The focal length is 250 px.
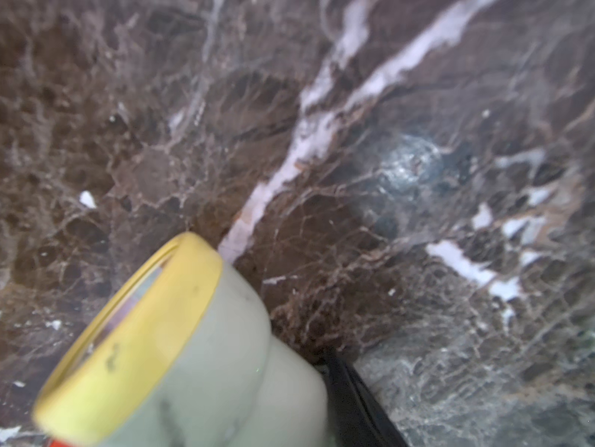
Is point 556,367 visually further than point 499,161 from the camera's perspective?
Yes

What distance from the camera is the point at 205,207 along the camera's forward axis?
80 mm

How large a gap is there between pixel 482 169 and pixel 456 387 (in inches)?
3.14

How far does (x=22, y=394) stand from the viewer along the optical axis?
0.117 metres

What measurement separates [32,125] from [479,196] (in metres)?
0.139

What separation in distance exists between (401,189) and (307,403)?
0.206 feet

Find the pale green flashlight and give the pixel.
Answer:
(208, 367)

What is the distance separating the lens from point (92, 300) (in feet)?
0.309

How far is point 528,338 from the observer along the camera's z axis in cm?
9.6

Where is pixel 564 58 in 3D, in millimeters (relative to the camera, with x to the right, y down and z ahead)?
(66, -38, 67)

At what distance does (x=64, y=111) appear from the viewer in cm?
7.1

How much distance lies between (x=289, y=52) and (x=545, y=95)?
2.65 inches

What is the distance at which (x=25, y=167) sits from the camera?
76mm

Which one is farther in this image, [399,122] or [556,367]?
[556,367]

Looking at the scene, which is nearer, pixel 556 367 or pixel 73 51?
pixel 73 51

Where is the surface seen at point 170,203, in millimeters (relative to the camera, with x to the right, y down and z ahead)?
(-42, -6, 80)

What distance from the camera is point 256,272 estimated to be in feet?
0.288

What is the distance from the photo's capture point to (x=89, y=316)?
0.097m
